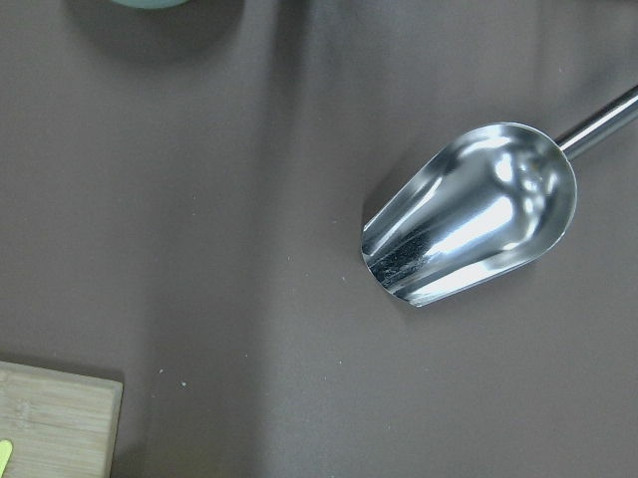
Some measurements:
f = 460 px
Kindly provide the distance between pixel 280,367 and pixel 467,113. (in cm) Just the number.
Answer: 23.8
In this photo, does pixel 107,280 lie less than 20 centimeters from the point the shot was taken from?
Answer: no
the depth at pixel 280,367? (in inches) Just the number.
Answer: 13.7
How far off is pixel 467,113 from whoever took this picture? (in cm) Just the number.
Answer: 34.7
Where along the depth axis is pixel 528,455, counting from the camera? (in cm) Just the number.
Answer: 35.0
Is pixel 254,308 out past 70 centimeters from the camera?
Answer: no
